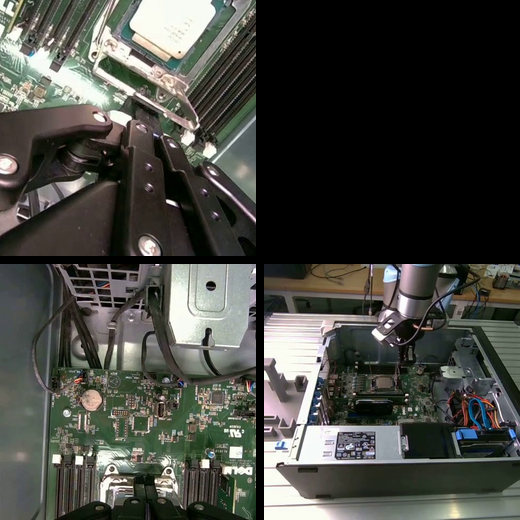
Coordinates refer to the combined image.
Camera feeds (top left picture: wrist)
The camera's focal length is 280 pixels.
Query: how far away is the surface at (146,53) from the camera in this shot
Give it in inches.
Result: Maybe 7.3 in.
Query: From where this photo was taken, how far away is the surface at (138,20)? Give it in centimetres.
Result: Its depth is about 17.4 cm.
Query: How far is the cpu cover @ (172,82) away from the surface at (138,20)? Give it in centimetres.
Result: 4.8 cm
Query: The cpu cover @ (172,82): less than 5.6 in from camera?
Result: Nope.
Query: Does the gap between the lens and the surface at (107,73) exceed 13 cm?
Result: Yep.
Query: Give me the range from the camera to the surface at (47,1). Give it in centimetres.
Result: Depth: 17.0 cm.
